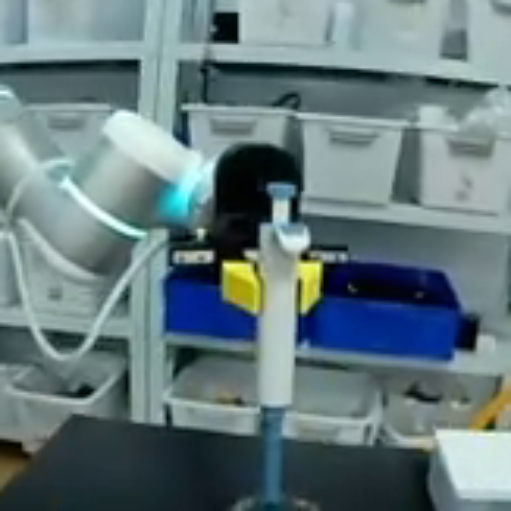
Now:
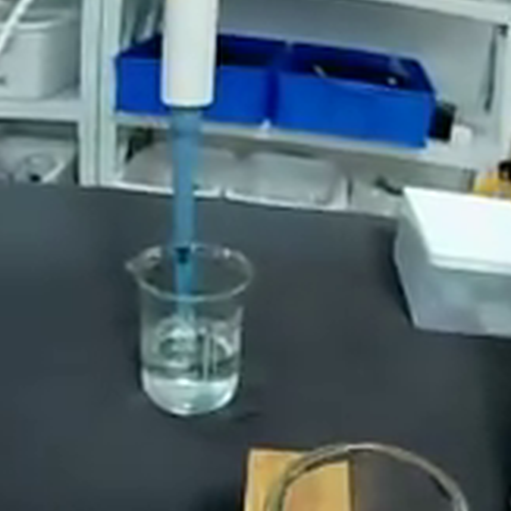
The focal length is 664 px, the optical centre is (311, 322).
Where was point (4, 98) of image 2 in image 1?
[57, 312]
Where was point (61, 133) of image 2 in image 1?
[111, 348]
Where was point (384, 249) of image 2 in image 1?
[419, 481]
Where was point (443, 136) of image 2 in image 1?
[469, 346]
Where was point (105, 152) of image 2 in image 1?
[154, 369]
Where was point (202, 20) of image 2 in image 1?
[284, 344]
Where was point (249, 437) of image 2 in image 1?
out of view
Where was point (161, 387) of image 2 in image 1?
out of view
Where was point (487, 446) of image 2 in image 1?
out of view
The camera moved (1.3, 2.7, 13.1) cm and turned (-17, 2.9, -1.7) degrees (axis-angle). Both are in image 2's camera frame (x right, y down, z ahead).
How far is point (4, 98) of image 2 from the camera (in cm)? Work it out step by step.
Match in image 1: (57, 312)
Lens distortion: too large to triangulate
Depth by eye: about 170.3 cm
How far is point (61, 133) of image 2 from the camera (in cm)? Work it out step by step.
Match in image 1: (111, 348)
Lens distortion: too large to triangulate
Depth by eye: about 199.1 cm
